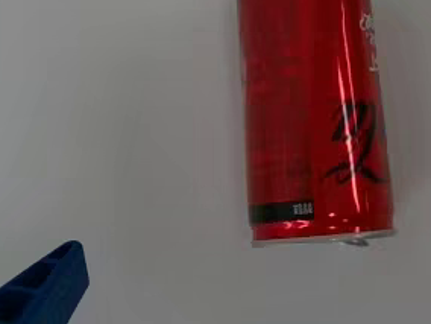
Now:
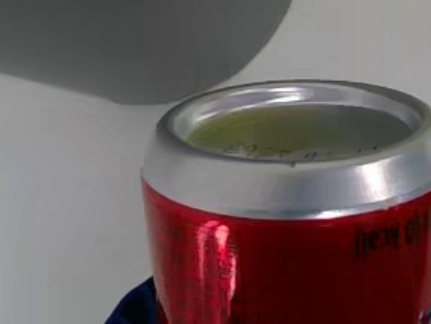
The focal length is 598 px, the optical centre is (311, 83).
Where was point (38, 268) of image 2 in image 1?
out of view
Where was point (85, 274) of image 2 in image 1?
out of view
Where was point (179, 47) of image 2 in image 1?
out of view
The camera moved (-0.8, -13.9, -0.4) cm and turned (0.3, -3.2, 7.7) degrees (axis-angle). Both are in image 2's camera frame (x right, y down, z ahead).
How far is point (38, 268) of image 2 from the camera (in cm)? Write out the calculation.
Same point in image 1: out of view, so can't triangulate
Estimated depth: about 28.9 cm
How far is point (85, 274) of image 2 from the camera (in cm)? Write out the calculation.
Same point in image 1: out of view, so can't triangulate
Estimated depth: about 28.5 cm
